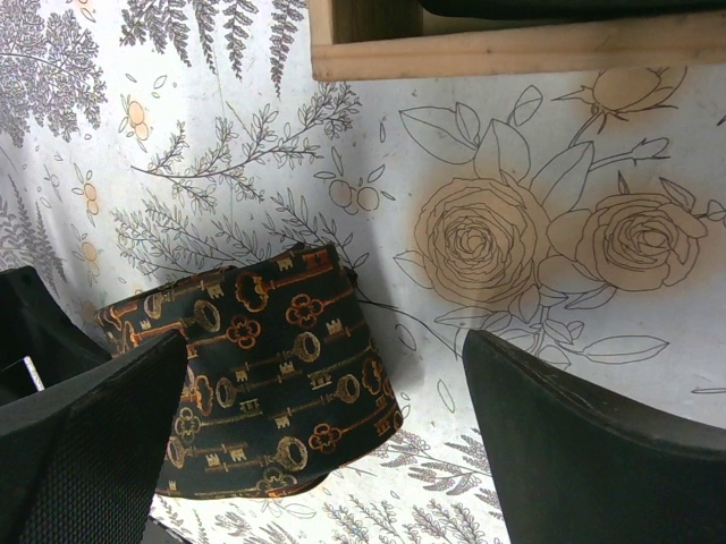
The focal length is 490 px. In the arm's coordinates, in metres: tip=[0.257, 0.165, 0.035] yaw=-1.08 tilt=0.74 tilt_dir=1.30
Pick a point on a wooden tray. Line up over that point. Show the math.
Wooden tray: at (666, 36)
Going straight down, the gripper lands at: (343, 325)
Error right in the picture: about 0.071 m
Error up in the picture: about 0.079 m
Picture right, in the arm's axes = (cos(yaw), sin(yaw)) = (cos(-1.08), sin(-1.08)) = (0.471, -0.882)
Picture up, in the arm's axes = (-sin(yaw), cos(yaw)) = (0.882, 0.471)
Move = error right * picture right + error up * picture up = 0.071 * (0.471, -0.882) + 0.079 * (0.882, 0.471) = (0.103, -0.025) m
New position = tip + move = (0.257, 0.165) + (0.103, -0.025) = (0.360, 0.140) m
Length of the move = sqrt(0.103^2 + (-0.025)^2) = 0.106 m
Lined up before moving (within 0.02 m)? 0.106 >= 0.02, so no
